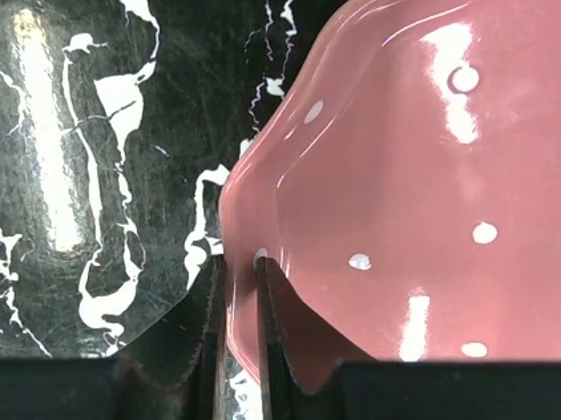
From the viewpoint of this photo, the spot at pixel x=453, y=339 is 17.5 centimetres away.
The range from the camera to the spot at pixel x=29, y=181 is 16.0 centimetres.
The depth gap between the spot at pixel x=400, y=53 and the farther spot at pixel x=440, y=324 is 3.6 centimetres.
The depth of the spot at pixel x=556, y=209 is 15.4 centimetres.
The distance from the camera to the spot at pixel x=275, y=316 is 9.9 centimetres.
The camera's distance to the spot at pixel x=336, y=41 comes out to 13.8 centimetres.
